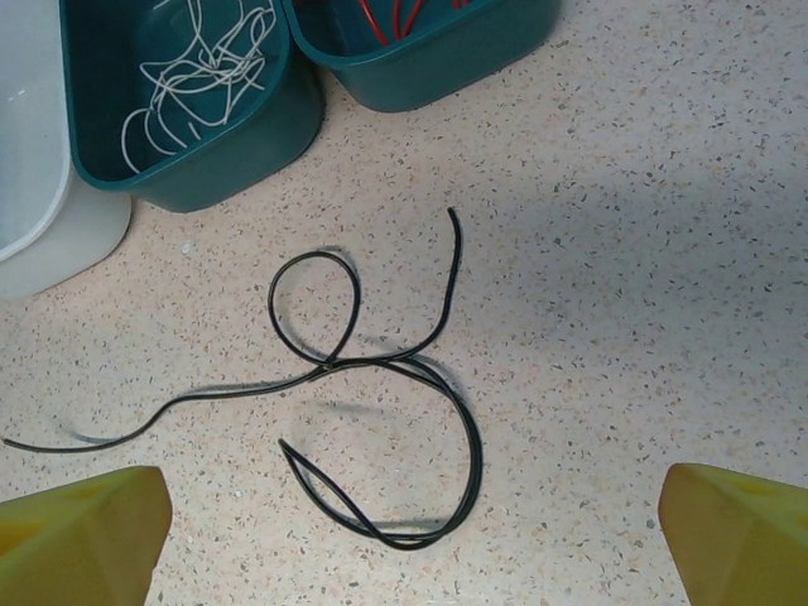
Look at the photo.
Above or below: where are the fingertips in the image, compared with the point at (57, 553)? above
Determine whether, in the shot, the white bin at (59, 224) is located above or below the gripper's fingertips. above
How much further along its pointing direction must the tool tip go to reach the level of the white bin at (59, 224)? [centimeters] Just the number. 24.0
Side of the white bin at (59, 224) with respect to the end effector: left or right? left
